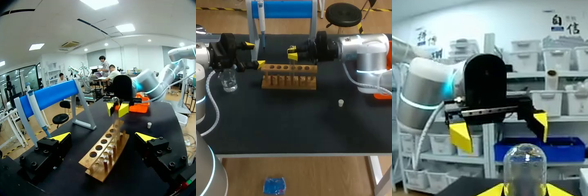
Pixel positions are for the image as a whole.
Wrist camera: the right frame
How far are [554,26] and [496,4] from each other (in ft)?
2.84

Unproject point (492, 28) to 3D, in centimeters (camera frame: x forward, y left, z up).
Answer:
(252.0, -0.5, 93.8)

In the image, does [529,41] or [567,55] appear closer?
[567,55]

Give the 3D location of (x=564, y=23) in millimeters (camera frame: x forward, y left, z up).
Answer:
(2242, -907, 975)

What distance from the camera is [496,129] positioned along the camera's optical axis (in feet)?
6.81

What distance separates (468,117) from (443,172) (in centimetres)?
200.8

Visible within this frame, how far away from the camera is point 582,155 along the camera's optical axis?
1.54 m

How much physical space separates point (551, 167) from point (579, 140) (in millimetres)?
432

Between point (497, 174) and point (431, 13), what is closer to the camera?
point (497, 174)

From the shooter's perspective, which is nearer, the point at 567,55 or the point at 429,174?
the point at 567,55

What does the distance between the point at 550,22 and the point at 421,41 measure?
1937 millimetres

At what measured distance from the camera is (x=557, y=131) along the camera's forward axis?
7.198 feet

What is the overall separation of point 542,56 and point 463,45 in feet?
2.79

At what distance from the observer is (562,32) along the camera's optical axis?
2241 mm

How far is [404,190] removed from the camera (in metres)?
2.24

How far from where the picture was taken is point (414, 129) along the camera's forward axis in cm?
43.1

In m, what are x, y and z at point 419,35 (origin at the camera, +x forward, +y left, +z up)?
(2.898, 1.164, 1.003)

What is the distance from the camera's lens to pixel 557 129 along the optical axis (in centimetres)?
219.5

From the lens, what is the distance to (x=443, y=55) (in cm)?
270.5

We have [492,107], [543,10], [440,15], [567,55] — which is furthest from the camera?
[440,15]

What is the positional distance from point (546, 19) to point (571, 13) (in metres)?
0.35

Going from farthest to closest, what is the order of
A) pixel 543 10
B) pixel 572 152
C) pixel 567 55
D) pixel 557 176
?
pixel 543 10 > pixel 557 176 > pixel 567 55 > pixel 572 152

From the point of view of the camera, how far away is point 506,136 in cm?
237.1
